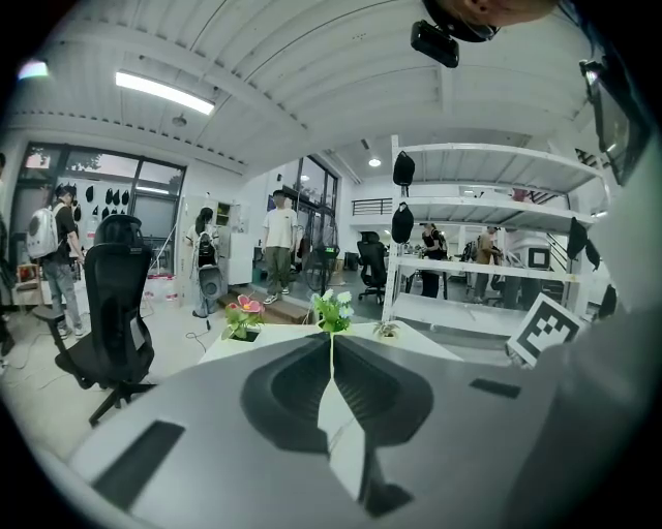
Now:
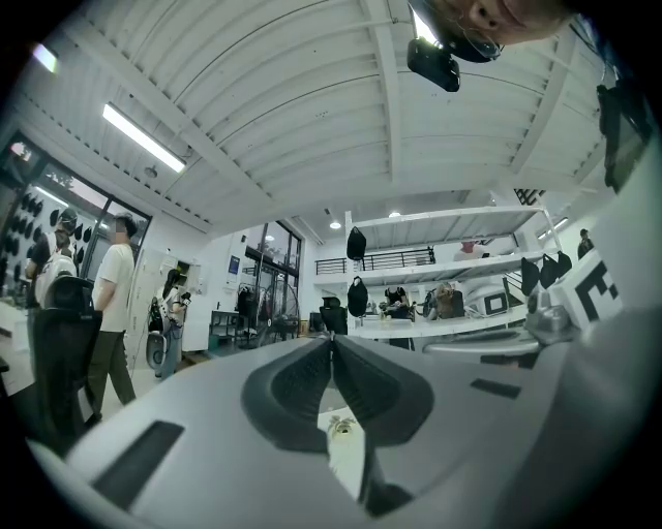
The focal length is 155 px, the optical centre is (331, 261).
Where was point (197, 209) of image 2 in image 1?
[230, 151]
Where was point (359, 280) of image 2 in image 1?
[405, 206]
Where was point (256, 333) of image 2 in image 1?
[294, 268]
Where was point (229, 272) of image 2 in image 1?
[267, 211]
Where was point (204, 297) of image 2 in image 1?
[246, 234]
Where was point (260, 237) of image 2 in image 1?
[295, 176]
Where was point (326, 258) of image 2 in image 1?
[363, 198]
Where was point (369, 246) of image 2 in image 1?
[416, 176]
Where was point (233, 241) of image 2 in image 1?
[269, 181]
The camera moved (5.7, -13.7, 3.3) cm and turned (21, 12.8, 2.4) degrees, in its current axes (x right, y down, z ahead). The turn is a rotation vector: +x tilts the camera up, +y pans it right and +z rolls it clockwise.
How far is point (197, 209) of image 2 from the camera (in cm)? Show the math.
Same point in image 1: (230, 151)
Lens distortion: too large to triangulate
Estimated depth ≈ 240.4 cm
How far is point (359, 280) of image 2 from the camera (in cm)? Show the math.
Same point in image 1: (405, 206)
Lens distortion: too large to triangulate
Estimated depth ≈ 105.8 cm
